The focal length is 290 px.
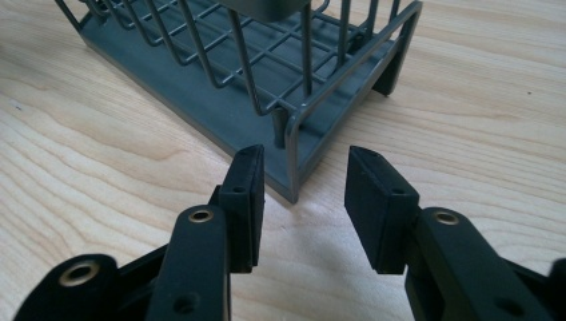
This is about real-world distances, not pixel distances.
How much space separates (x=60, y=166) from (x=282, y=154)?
140mm

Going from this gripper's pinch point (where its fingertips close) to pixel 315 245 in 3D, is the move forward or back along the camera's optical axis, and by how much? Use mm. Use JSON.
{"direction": "forward", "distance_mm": 22}

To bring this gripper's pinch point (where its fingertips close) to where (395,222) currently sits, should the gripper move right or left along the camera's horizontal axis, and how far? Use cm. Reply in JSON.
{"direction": "right", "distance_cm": 2.0}

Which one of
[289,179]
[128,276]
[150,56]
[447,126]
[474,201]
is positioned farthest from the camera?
[150,56]

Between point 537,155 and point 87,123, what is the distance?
26.4 cm

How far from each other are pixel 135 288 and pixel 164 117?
0.144m

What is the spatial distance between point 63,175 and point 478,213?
223mm

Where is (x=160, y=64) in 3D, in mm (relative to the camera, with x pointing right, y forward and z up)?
(-78, 186, 61)

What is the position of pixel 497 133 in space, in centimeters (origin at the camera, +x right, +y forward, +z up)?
(11.7, 15.7, 1.5)

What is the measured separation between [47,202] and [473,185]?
22.6cm

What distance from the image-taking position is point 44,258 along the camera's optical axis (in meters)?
0.142

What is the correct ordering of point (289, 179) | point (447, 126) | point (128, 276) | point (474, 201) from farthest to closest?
point (447, 126) → point (474, 201) → point (289, 179) → point (128, 276)

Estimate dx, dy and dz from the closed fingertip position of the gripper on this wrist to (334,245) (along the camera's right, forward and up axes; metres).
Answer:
(0.015, 0.021, -0.033)

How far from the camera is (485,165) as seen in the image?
0.485ft

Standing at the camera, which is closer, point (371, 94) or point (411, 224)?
point (411, 224)

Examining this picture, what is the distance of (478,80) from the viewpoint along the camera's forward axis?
179 mm

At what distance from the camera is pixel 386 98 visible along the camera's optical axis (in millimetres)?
178

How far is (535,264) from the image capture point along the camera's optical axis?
121 mm

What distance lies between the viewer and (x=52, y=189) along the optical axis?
164 millimetres

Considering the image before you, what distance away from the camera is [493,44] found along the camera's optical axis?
19.5 centimetres

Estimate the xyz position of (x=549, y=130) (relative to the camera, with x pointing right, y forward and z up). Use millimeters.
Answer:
(144, 155, 16)

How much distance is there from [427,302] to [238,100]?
0.126 m

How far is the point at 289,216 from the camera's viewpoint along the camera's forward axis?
14.3 cm

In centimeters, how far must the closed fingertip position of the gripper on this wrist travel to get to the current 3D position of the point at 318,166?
4.5

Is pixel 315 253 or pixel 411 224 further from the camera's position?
pixel 315 253

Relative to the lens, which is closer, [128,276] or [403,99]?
[128,276]

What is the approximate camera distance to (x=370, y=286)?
0.122 metres
